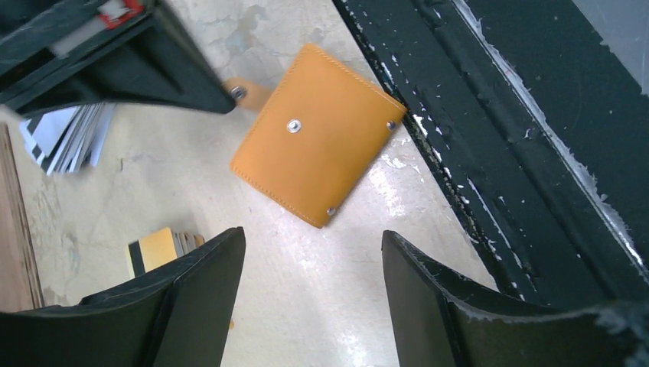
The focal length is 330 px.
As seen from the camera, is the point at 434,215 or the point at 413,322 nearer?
the point at 413,322

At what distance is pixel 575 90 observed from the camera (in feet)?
0.616

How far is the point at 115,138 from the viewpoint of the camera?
33.2 cm

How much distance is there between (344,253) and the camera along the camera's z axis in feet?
0.785

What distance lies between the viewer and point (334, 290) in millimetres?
240

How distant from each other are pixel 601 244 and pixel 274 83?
245mm

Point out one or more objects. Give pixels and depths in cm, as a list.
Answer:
- credit cards [157,248]: 26.2 cm
- card holder [317,141]: 22.5 cm

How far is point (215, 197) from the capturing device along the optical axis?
28.3 cm

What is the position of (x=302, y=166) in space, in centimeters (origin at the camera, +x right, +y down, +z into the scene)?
(-1.9, -1.4, 22.8)

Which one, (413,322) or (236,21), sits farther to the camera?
(236,21)

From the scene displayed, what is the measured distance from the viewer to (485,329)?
54 millimetres

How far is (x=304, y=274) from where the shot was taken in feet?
0.817

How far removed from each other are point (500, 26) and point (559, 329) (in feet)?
0.708

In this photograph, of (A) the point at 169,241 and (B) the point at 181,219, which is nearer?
(A) the point at 169,241

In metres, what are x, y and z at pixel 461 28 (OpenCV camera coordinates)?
(0.087, -0.104, 0.215)

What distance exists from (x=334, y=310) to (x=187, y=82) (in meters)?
0.185

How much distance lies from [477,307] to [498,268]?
0.500 ft

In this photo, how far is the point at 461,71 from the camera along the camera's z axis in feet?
0.703
